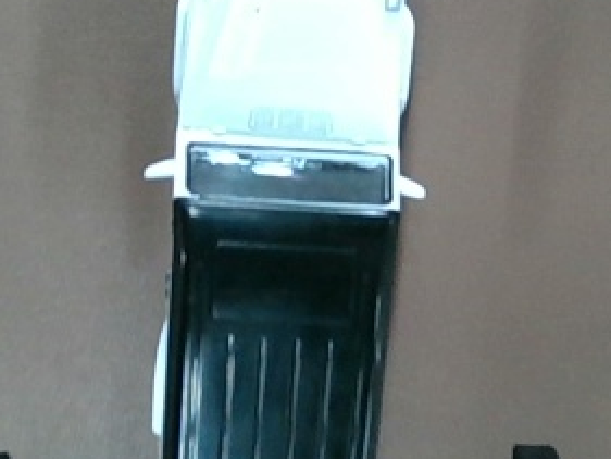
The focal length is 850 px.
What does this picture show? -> A white and black toy vehicle is seen from above on a plain brown surface.
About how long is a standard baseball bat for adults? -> Around 85 centimetres
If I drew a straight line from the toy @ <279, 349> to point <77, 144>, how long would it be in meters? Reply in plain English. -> The vector from the toy @ <279, 349> to point <77, 144> has a length of 0.075 m.
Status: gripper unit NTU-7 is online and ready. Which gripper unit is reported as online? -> The gripper unit reported as online is NTU-7.
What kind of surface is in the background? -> A plain brown surface
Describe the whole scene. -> The camera looks down at a toy vehicle with a white front part and a dark, ridged rear part, running off the top and bottom of the view. It rests on a plain brown surface. Small dark shapes show at the bottom corners, probably the tips of the gripper.
